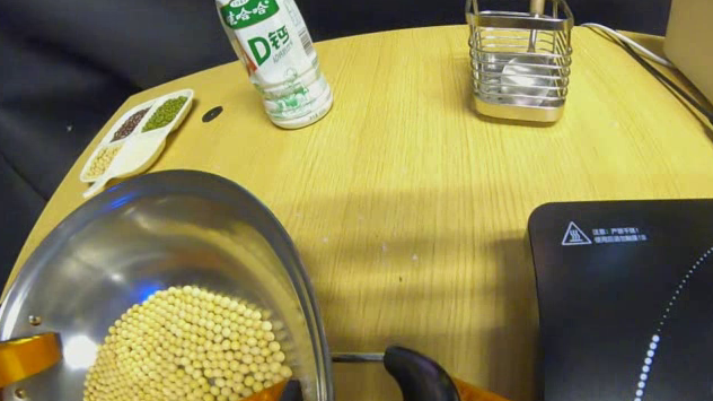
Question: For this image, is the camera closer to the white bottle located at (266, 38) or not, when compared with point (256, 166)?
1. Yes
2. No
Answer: 1

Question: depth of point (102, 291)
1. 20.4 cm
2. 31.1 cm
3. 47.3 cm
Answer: 1

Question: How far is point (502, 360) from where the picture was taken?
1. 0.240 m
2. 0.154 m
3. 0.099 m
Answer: 2

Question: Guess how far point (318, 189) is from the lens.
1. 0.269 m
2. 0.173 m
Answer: 1

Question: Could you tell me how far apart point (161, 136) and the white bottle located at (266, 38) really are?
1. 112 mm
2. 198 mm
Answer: 2

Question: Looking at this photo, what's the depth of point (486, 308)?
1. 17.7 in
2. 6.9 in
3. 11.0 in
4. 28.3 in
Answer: 2

